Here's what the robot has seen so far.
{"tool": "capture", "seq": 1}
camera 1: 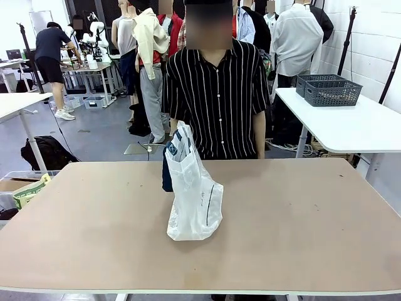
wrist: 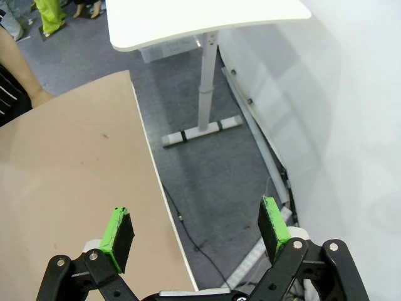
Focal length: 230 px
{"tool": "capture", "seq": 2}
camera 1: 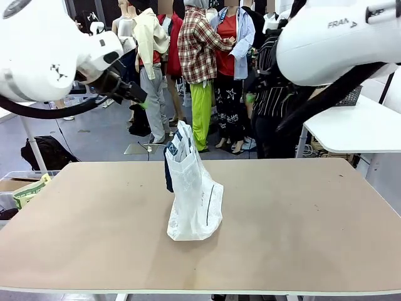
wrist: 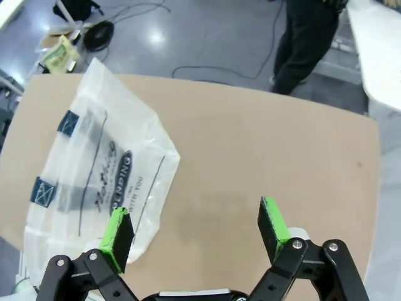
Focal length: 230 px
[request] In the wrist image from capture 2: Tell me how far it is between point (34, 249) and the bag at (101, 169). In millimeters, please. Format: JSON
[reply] {"result_mm": 191}
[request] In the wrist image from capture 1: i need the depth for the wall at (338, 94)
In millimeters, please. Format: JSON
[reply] {"result_mm": 682}
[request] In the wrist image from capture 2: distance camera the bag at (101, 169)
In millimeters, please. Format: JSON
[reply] {"result_mm": 389}
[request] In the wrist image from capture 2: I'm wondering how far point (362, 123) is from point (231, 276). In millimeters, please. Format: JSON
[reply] {"result_mm": 531}
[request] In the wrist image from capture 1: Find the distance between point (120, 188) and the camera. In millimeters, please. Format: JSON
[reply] {"result_mm": 371}
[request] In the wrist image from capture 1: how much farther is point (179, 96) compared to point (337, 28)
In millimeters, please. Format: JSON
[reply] {"result_mm": 957}
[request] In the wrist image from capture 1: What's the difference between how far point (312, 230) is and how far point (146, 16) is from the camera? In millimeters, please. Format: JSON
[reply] {"result_mm": 568}
